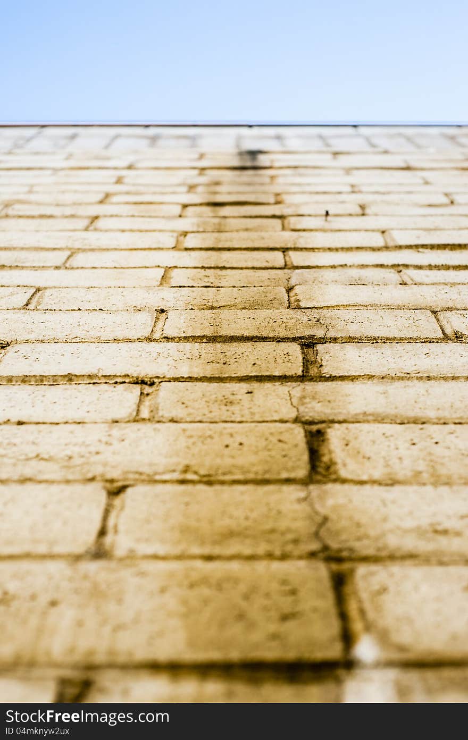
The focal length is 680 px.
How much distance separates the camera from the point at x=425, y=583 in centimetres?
Approximately 35.7 centimetres.
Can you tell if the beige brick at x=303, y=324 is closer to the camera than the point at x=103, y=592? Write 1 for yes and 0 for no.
0
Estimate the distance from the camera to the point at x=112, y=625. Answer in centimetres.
Approximately 34.0 centimetres.
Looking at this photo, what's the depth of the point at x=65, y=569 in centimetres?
Approximately 36.4 centimetres.
